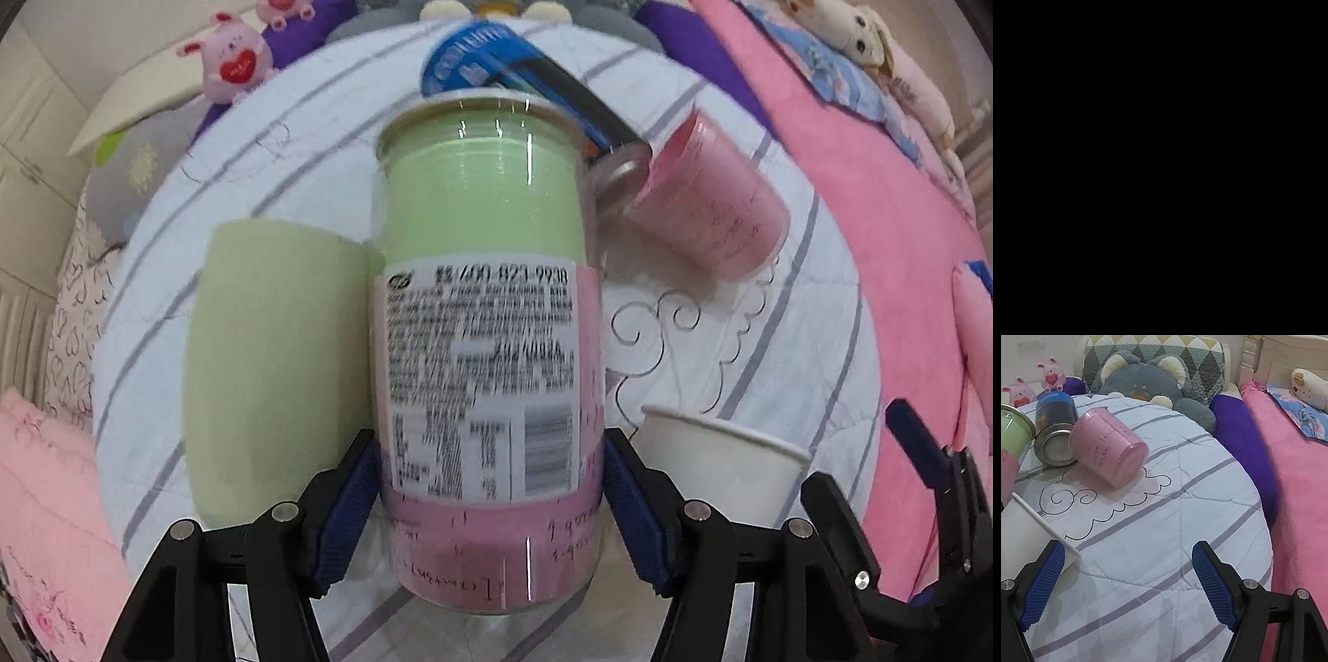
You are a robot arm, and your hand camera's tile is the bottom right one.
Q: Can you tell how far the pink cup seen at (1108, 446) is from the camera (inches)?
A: about 7.0 inches
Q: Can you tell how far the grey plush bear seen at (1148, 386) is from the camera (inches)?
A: about 27.8 inches
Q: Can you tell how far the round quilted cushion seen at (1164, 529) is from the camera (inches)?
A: about 7.3 inches
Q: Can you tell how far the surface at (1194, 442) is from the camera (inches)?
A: about 10.9 inches
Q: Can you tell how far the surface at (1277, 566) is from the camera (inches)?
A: about 16.5 inches
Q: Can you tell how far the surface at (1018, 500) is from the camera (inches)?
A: about 4.2 inches
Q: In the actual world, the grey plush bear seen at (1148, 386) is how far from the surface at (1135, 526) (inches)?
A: about 27.2 inches
